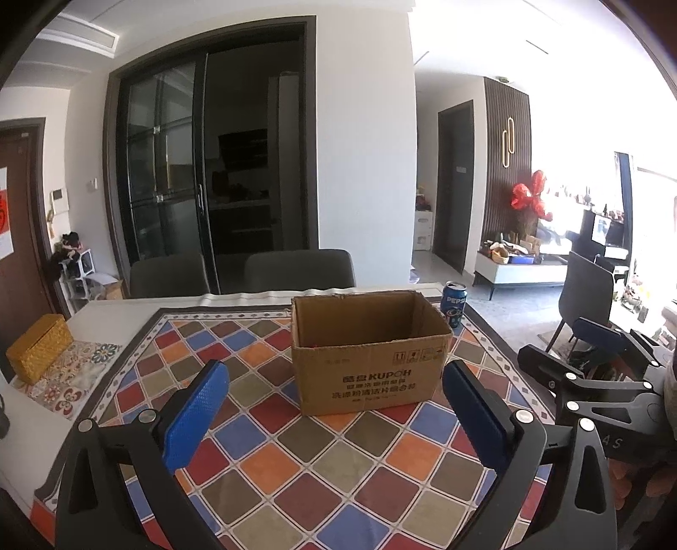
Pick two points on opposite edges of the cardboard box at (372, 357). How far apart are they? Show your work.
True size ≈ 20.7 cm
Edges: (365, 291), (379, 410)
Size in the image = sqrt((379 - 365)^2 + (410 - 291)^2) = 120 px
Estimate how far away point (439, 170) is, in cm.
313.5
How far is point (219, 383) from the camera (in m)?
0.104
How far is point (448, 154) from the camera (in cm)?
297.2
